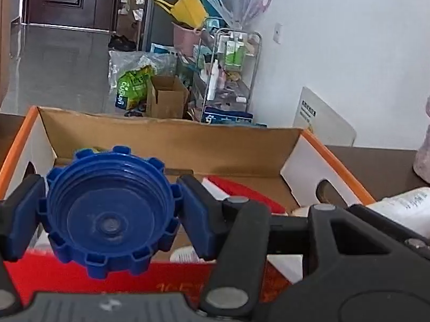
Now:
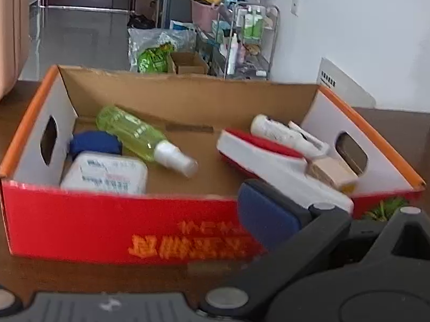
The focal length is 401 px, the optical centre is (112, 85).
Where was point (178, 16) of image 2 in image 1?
[160, 38]
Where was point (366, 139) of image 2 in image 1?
[346, 188]
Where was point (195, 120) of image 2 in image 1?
[175, 164]
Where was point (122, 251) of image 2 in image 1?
hidden
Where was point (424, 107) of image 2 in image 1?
[405, 141]
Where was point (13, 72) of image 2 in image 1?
out of view
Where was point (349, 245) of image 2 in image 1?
on the gripper
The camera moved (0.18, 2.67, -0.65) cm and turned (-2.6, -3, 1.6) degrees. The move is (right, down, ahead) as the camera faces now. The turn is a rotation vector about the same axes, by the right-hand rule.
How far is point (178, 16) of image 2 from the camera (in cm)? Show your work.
Match in image 1: (160, 38)
Lens distortion: small
Without the rotation = (160, 38) rotated by (2.6, 3, -1.6) degrees = (180, 17)
Shift in x = 180 - 178 = 2 px, too small to triangulate
Depth by eye ≈ 295.9 cm
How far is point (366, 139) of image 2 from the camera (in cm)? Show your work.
Match in image 1: (346, 188)
Lens distortion: too large to triangulate
Depth by eye ≈ 33.4 cm
